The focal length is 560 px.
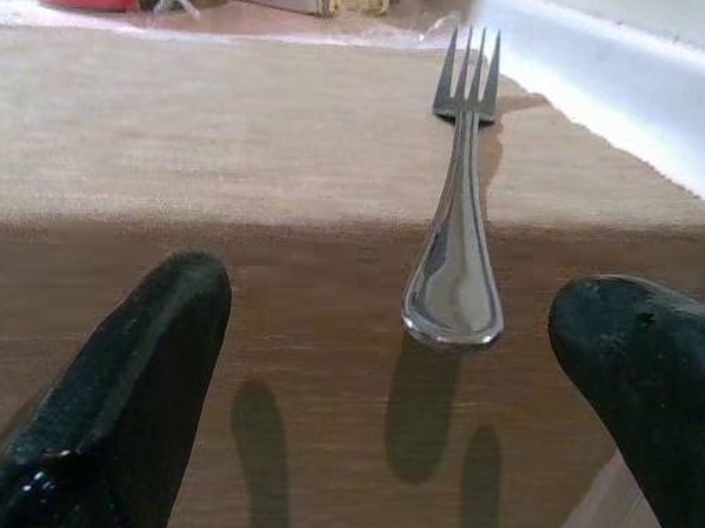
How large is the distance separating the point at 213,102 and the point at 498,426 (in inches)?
6.18

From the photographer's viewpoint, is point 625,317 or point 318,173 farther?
point 318,173

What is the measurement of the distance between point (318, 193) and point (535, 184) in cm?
6.9

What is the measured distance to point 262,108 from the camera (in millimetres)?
213

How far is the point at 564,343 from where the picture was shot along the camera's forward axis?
3.93 inches

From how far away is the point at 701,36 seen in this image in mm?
205

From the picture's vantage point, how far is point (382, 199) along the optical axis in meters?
0.149

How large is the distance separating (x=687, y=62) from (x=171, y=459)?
0.713 feet

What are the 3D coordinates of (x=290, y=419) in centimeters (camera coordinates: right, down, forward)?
(-1.9, 4.7, 17.1)

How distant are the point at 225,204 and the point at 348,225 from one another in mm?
31

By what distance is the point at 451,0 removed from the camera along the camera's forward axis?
43.9cm

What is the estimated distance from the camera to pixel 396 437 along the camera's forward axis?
18.2cm

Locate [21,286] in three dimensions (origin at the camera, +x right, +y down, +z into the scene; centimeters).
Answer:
(-8.0, 0.5, 13.5)

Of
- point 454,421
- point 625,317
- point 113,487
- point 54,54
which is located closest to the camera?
point 113,487

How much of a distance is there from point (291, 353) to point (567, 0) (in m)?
0.252

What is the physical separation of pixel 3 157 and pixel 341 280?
0.329 feet

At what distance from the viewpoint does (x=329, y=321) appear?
0.151 meters

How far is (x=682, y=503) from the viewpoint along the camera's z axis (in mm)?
72

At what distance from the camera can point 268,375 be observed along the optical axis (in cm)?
15.9

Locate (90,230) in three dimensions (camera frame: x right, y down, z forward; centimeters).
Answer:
(-6.1, -0.8, 13.1)

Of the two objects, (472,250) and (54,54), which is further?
(54,54)

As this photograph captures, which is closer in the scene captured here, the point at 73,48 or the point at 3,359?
the point at 3,359

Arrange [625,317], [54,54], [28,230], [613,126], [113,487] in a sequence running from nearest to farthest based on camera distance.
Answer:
[113,487] < [625,317] < [28,230] < [613,126] < [54,54]
